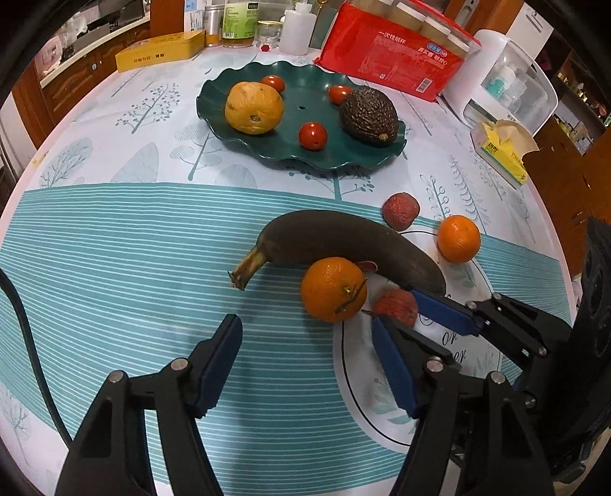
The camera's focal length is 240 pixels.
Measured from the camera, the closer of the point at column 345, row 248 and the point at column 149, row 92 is the point at column 345, row 248.
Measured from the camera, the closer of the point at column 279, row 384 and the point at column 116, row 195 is the point at column 279, row 384.
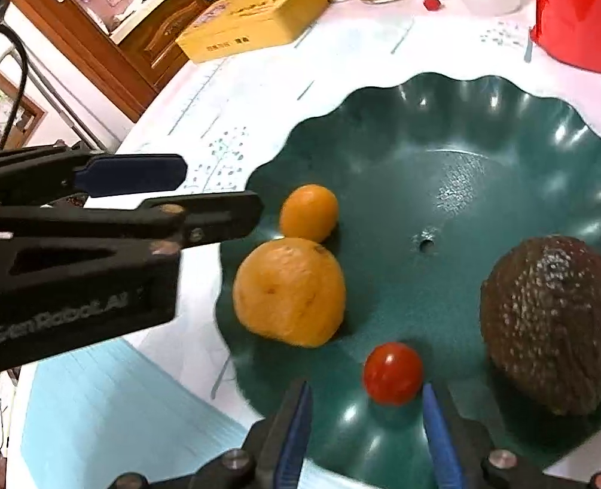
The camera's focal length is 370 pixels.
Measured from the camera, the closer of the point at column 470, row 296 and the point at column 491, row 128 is the point at column 470, row 296.
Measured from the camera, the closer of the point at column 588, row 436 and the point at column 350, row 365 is the point at column 588, row 436.
